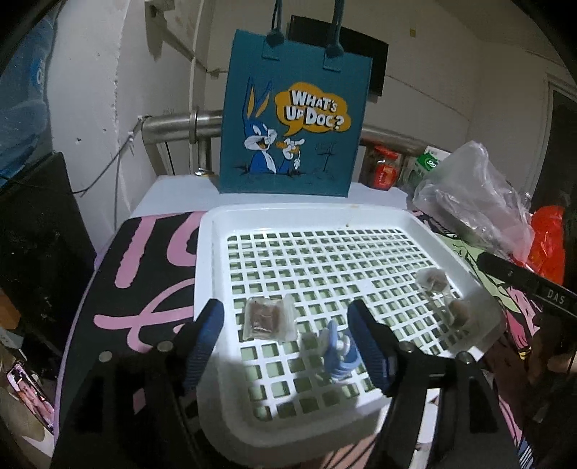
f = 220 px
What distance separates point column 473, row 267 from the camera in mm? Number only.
280
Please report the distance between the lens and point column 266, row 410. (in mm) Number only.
112
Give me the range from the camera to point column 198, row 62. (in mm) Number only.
727
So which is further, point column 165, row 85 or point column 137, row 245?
point column 165, row 85
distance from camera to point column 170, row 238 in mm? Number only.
249
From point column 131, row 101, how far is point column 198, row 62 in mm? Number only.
780
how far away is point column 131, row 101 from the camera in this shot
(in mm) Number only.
258
